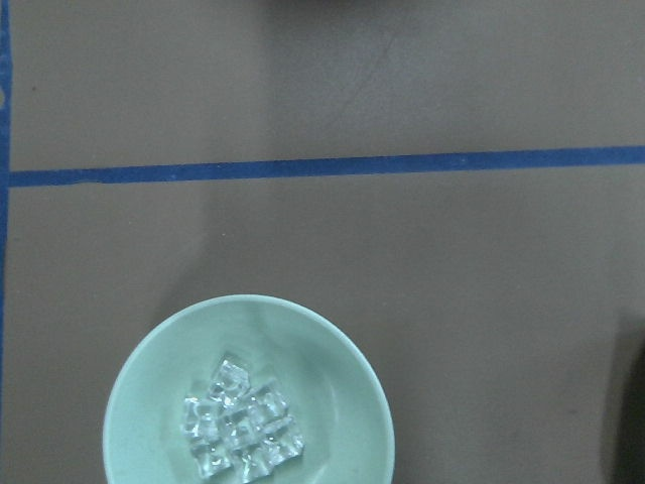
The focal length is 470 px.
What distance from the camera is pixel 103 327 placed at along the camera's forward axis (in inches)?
11.11

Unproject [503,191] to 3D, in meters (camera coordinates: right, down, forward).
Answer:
(0.101, -0.028, 0.262)

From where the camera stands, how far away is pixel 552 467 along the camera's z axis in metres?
0.253

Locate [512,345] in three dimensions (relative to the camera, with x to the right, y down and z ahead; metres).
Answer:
(0.105, 0.058, 0.258)

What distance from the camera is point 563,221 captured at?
25.8 centimetres

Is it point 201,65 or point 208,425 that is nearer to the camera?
point 208,425

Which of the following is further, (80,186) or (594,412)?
(80,186)

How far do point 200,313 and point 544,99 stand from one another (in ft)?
0.728

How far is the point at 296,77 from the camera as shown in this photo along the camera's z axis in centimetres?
27.7

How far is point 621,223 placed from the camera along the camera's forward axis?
0.838 ft

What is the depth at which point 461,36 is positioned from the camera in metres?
0.268

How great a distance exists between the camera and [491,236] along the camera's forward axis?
10.32 inches

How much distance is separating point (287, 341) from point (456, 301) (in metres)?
0.097

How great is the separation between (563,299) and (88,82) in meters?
0.310

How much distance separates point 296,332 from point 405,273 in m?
0.070

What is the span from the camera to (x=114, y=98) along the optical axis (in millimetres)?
287

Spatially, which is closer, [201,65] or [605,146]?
[605,146]

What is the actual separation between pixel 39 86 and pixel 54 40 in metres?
0.030

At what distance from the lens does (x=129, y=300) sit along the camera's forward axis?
281mm

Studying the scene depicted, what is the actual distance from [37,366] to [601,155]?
1.159ft

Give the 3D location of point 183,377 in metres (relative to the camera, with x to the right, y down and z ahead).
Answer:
(-0.077, 0.075, 0.256)
